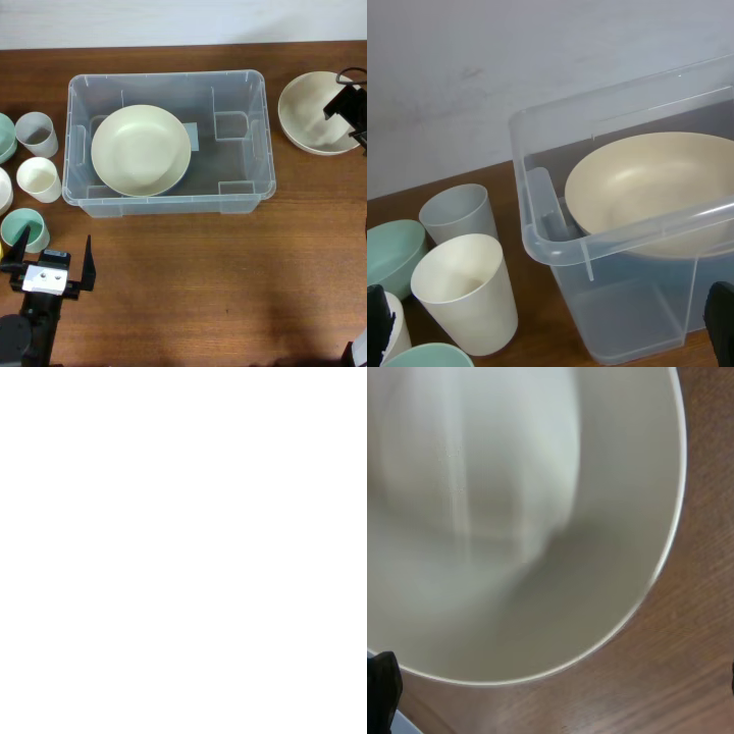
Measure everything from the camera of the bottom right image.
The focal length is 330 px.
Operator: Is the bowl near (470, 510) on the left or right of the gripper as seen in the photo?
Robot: left
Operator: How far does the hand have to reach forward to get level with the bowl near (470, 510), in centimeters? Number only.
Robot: 10.5
